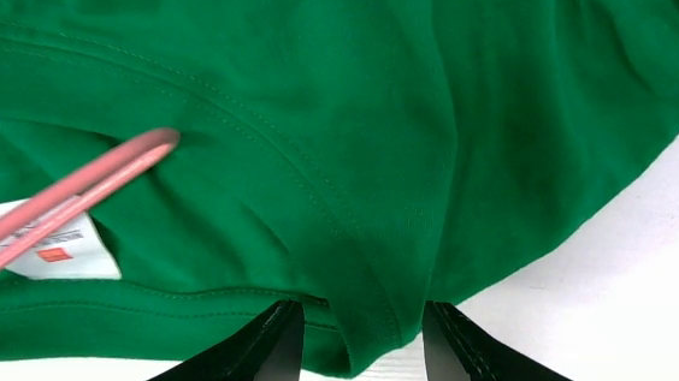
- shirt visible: True
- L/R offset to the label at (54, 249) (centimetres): 9.5 left
